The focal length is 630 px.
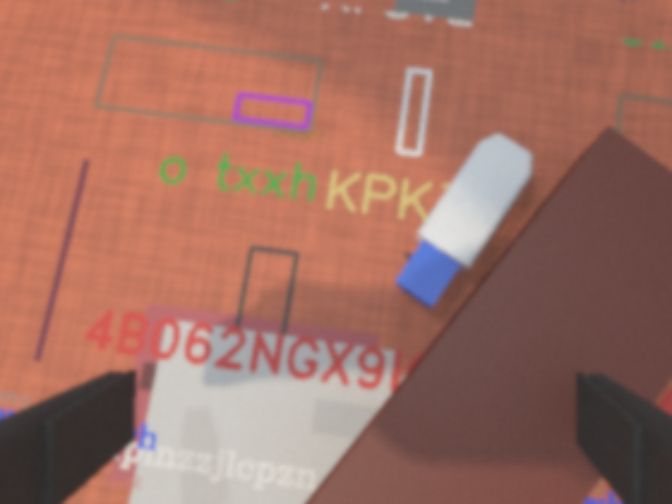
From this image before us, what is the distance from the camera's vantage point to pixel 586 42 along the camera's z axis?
204 millimetres

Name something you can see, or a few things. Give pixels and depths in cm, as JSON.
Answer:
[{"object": "block", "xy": [510, 397], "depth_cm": 16.3}, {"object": "plug", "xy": [466, 217], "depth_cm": 18.3}]

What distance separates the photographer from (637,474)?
0.384 feet

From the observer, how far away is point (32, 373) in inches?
8.32

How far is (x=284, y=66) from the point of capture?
8.48 inches

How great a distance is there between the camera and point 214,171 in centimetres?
21.3

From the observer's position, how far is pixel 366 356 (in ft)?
0.655

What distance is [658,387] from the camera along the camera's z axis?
6.24 inches
